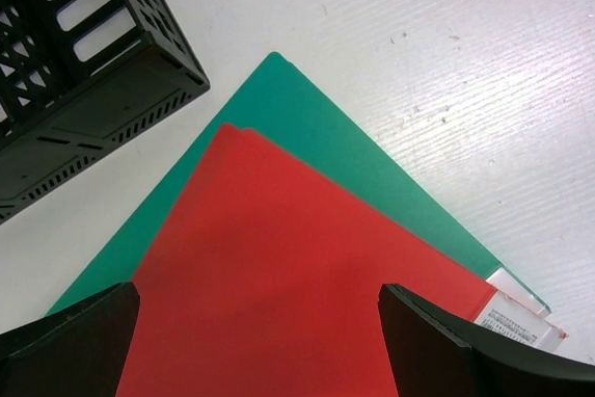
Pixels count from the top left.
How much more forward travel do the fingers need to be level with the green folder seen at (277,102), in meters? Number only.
0.162

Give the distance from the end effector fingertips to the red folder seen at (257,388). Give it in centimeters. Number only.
14.7

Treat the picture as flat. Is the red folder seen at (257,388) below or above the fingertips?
below

